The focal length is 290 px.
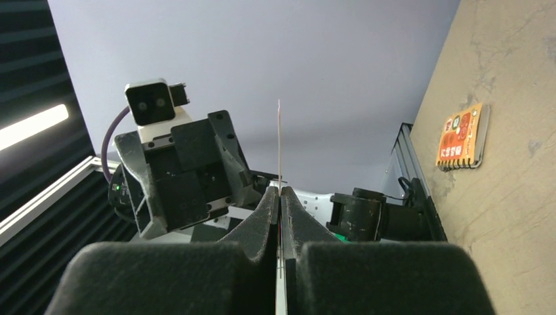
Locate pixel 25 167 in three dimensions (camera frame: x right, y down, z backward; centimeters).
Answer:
(-193.6, 3.5, -210.9)

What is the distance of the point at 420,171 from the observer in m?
0.542

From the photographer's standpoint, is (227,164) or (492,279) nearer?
(227,164)

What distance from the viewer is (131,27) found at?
2.194 ft

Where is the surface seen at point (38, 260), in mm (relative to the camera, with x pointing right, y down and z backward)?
(-2051, 819, -2355)

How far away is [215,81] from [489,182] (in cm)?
60.0

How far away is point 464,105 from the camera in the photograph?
1.372ft

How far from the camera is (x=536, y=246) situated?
250 mm

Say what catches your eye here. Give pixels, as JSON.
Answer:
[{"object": "card", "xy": [279, 141]}]

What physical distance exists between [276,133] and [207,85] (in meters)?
0.213

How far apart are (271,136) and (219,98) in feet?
0.542

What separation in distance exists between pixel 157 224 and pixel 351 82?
55.4cm

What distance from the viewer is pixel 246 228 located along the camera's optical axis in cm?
9.0

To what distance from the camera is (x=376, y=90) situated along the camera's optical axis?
0.649m

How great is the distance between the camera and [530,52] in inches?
11.71

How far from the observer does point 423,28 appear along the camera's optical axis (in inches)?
21.97

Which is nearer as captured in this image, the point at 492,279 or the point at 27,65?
the point at 492,279
